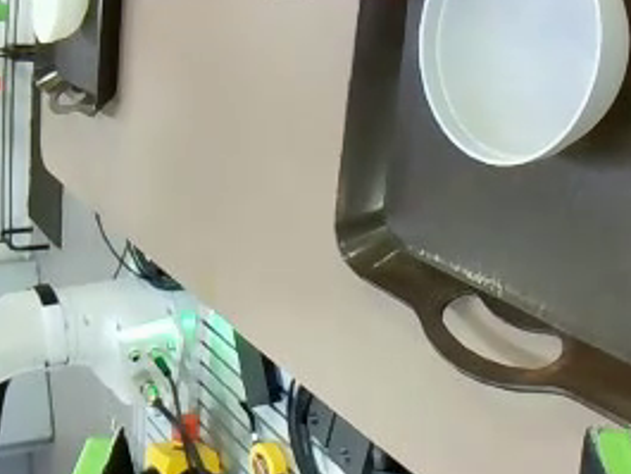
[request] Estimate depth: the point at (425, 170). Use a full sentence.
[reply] Looking through the camera, the point at (425, 170) is about 51.5 centimeters away.
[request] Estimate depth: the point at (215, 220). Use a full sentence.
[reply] Looking through the camera, the point at (215, 220) is about 76.6 centimeters away.
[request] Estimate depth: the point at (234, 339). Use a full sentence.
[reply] Looking through the camera, the point at (234, 339) is about 106.0 centimeters away.
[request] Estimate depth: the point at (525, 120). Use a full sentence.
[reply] Looking through the camera, the point at (525, 120) is about 40.7 centimeters away.
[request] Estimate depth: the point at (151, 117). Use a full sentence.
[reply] Looking through the camera, the point at (151, 117) is about 87.6 centimeters away.
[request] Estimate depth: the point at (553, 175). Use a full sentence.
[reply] Looking through the camera, the point at (553, 175) is about 42.7 centimeters away.
